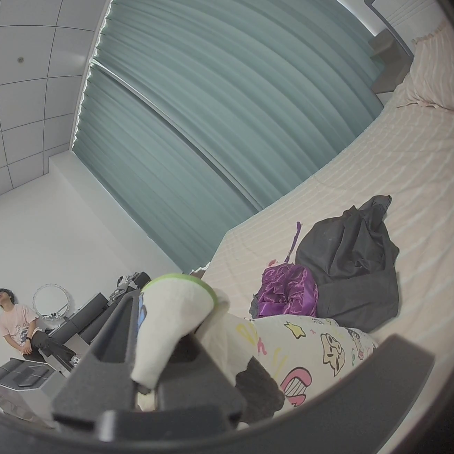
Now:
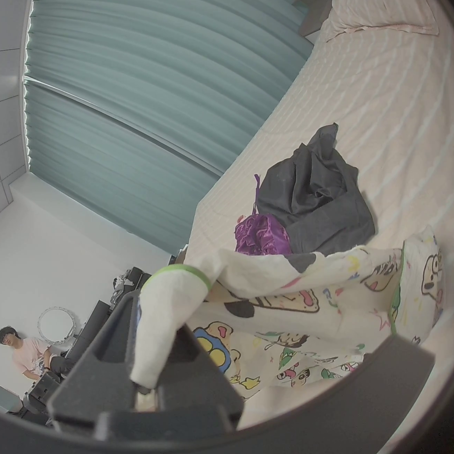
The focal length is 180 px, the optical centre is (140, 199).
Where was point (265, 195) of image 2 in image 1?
[307, 248]
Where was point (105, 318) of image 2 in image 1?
[100, 311]
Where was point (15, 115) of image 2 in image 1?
[73, 94]
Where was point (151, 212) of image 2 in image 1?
[177, 225]
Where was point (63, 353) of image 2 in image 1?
[47, 330]
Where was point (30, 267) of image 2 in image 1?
[44, 239]
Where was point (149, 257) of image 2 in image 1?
[160, 267]
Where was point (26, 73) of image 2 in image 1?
[95, 56]
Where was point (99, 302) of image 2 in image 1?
[99, 294]
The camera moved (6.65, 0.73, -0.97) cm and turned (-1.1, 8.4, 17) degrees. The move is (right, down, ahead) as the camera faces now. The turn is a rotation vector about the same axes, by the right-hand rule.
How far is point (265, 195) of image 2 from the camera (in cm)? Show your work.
Same point in image 1: (307, 248)
Lens distortion: too large to triangulate
Depth by eye ~ 44.4 cm
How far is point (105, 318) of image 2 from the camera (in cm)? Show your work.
Same point in image 1: (100, 311)
Lens distortion: too large to triangulate
Depth by eye ~ 192.8 cm
